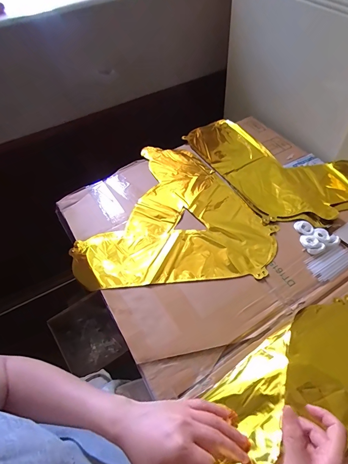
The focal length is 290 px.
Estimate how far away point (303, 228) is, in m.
0.54
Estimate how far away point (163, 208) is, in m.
0.59
